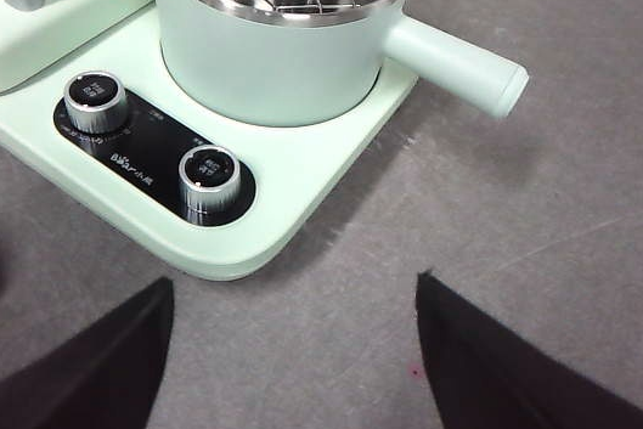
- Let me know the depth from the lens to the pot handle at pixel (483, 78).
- roughly 300 mm
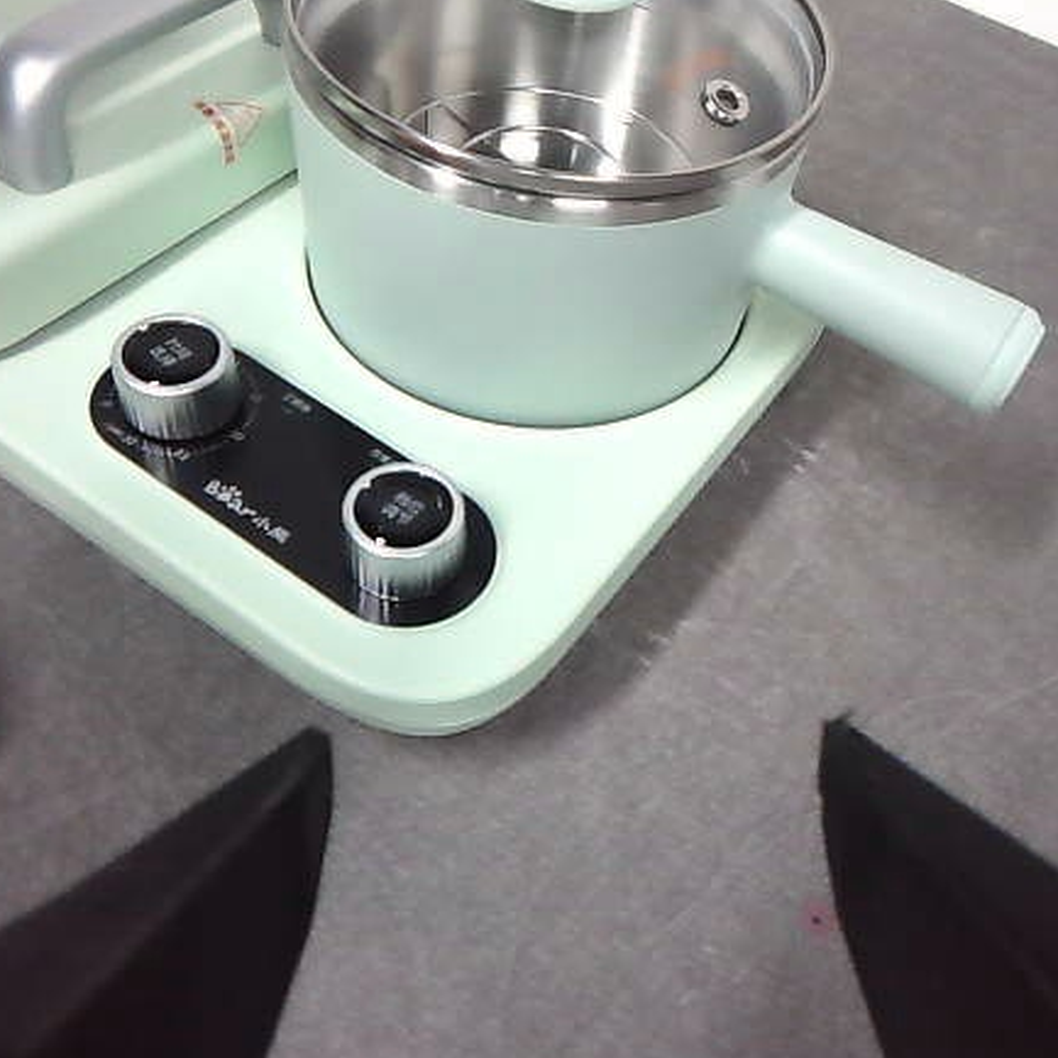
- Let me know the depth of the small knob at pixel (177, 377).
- roughly 311 mm
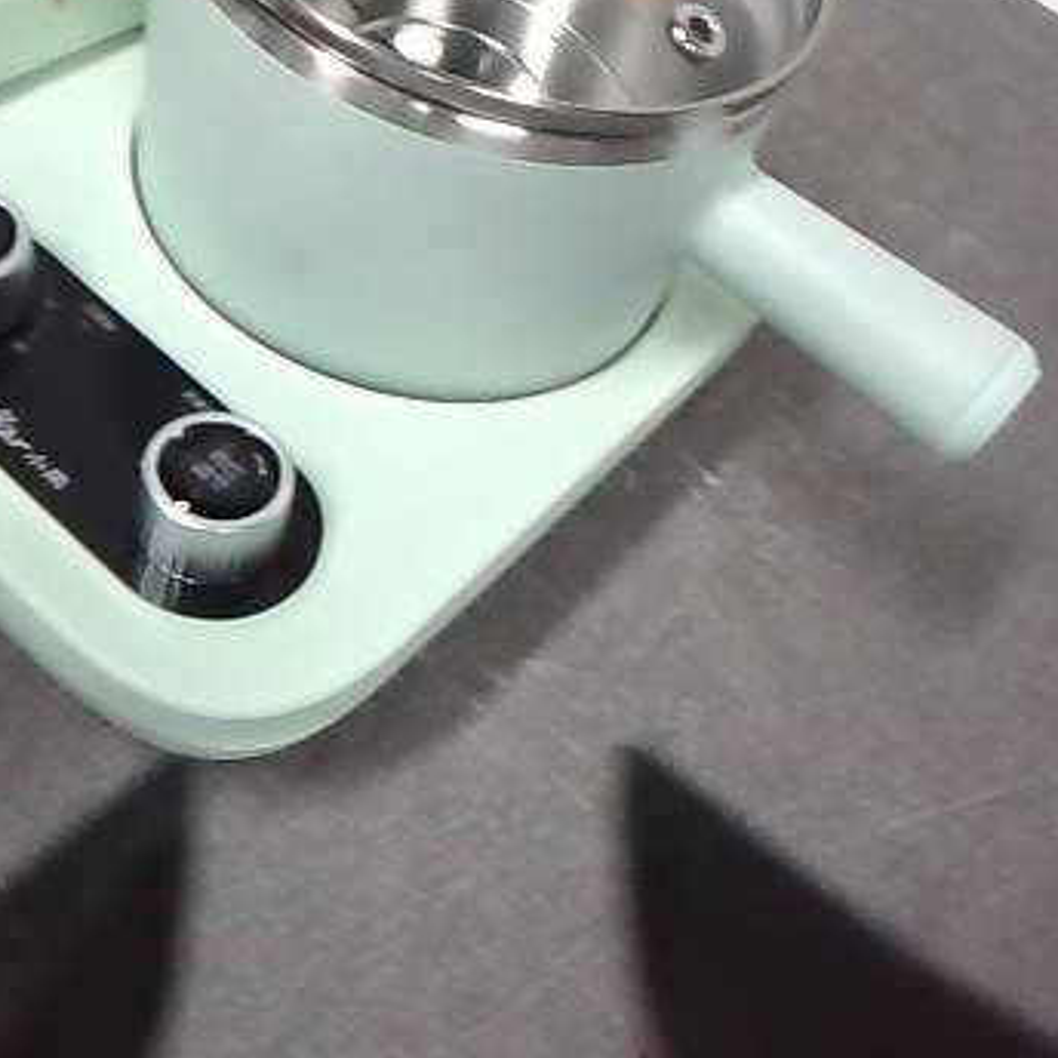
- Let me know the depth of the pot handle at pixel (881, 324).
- roughly 309 mm
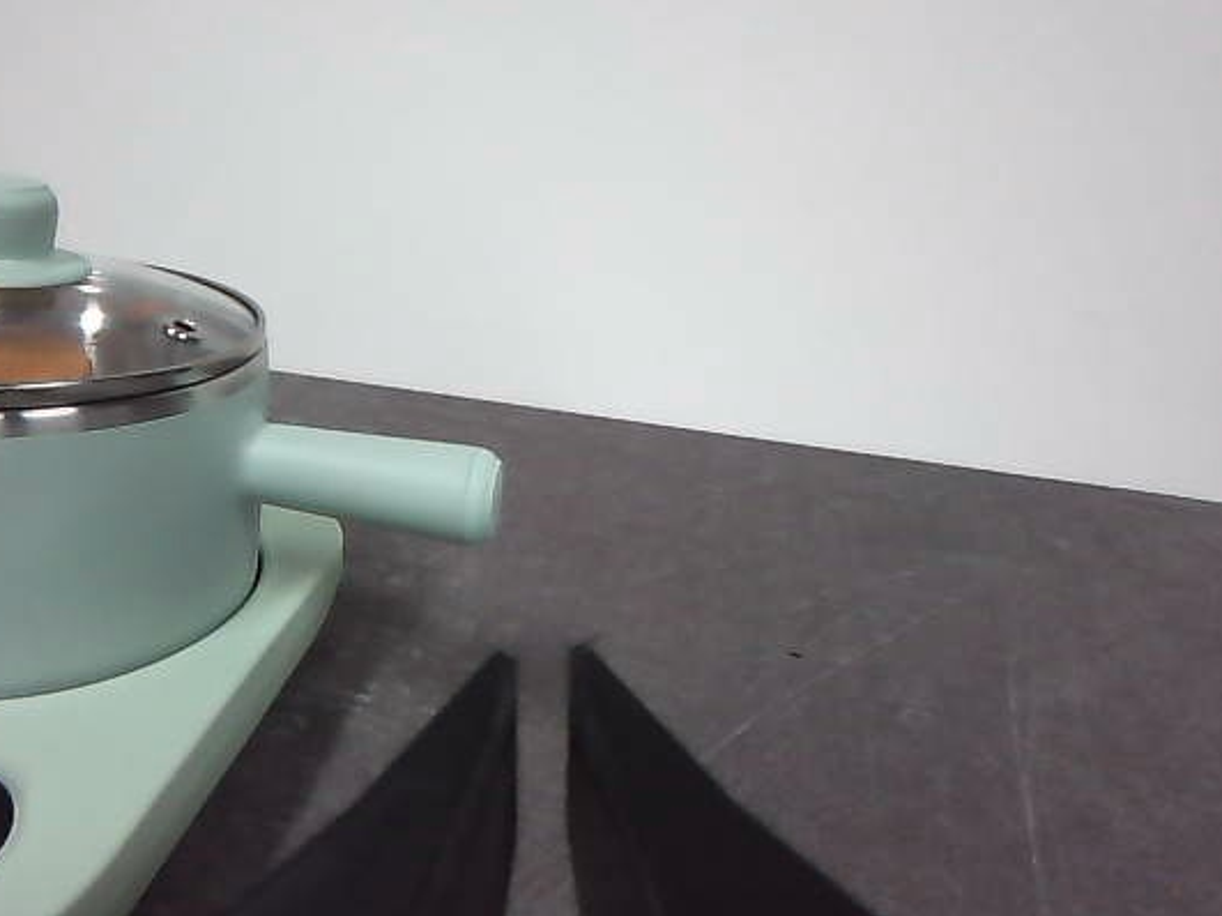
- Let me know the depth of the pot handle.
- roughly 321 mm
